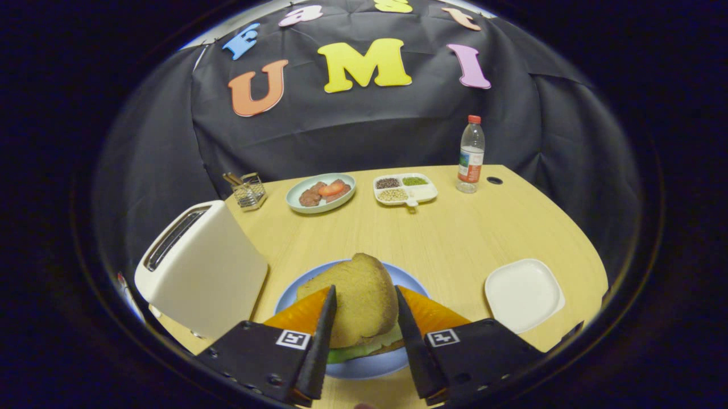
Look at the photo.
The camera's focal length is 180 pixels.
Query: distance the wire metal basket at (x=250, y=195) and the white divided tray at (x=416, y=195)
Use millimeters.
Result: 472
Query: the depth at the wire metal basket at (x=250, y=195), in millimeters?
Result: 466
